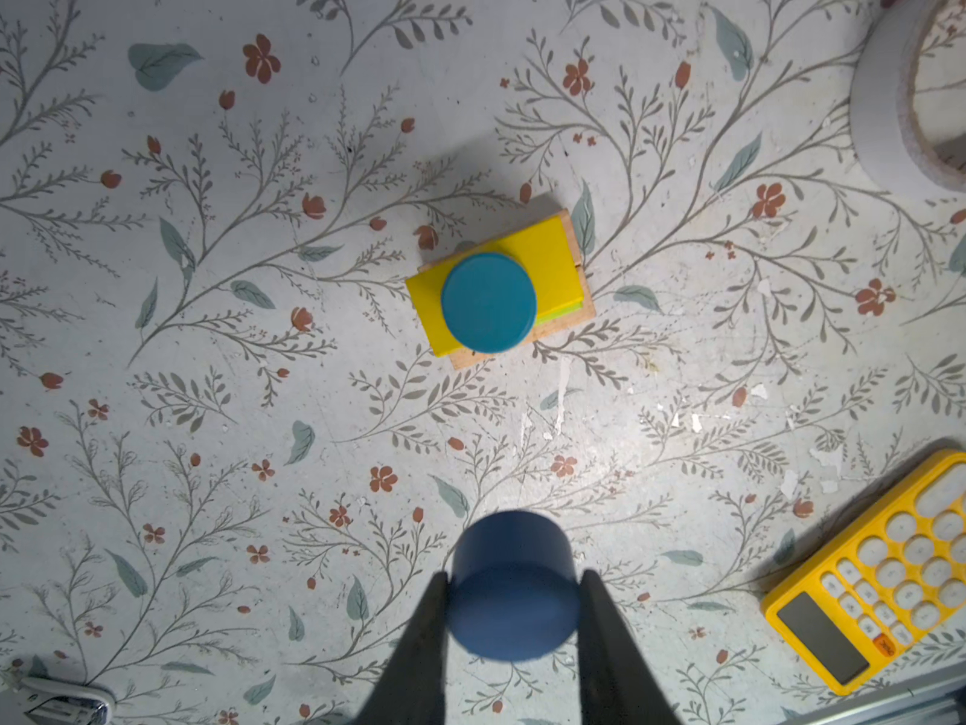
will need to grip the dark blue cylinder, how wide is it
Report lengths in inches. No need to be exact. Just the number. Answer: 1
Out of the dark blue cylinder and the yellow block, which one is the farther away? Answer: yellow block
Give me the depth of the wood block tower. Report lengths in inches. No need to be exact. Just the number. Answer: 5
